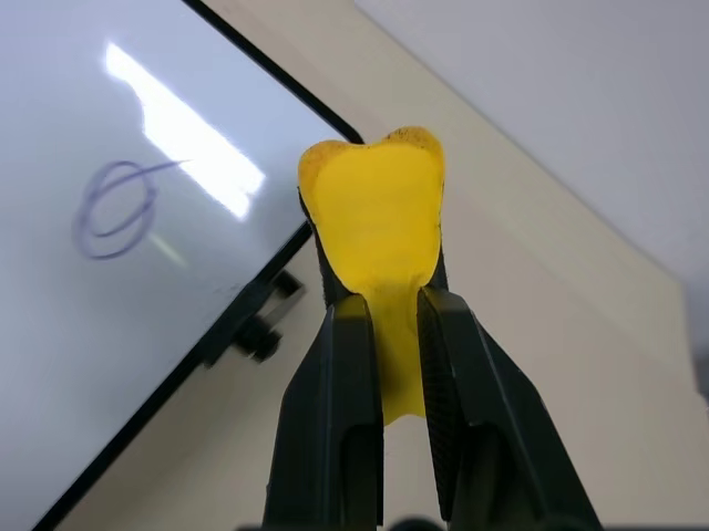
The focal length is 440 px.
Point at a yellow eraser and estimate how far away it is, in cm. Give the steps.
Pixel: (378, 211)
Endpoints: (366, 145), (413, 413)
Apparent size = √((413 − 366)² + (413 − 145)²) = 272 px
True size ≈ 7.0 cm
Distance from the camera = focal length × true size / apparent size = 440 × 7.0 / 272 = 11.3 cm
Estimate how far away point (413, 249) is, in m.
0.107
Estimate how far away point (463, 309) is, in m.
0.081
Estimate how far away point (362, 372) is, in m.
0.069
